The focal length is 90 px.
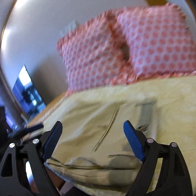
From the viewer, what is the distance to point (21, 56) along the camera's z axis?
3.060ft

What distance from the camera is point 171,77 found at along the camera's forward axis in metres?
0.288

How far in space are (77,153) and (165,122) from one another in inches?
8.21

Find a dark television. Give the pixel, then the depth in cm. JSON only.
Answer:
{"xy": [28, 93], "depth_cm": 101.2}

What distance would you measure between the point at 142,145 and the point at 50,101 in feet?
4.077

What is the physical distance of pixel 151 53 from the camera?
12.45 inches

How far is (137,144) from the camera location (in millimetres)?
75

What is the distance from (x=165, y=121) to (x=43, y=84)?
119.5cm

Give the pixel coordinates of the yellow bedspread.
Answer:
[183, 106]

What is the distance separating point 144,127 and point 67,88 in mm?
832

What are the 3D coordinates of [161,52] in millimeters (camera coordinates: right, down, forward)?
(266, -189, 284)

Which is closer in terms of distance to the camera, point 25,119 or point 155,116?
point 155,116

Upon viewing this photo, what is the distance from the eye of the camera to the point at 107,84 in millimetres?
488

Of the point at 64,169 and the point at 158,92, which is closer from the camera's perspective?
the point at 64,169

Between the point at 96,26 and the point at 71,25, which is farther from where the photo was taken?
the point at 71,25

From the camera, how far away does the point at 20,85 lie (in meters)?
1.032

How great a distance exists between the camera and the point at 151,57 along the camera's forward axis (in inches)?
12.79

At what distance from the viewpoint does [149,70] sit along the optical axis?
0.356 m

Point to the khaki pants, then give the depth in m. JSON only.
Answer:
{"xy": [101, 135], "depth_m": 0.211}

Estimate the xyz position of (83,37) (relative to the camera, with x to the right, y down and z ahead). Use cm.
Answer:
(-8.5, -37.7, 48.1)
